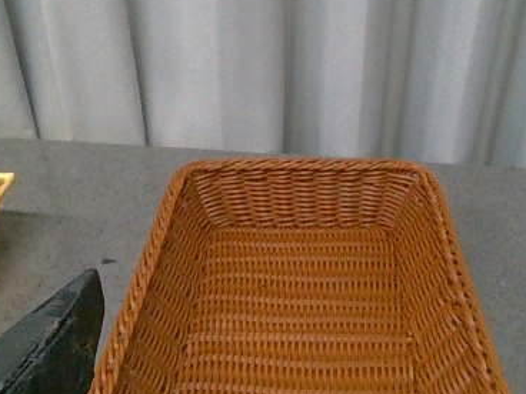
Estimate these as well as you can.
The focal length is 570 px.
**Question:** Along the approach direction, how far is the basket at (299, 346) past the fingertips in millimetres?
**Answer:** 225

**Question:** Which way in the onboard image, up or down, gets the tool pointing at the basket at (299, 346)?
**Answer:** down

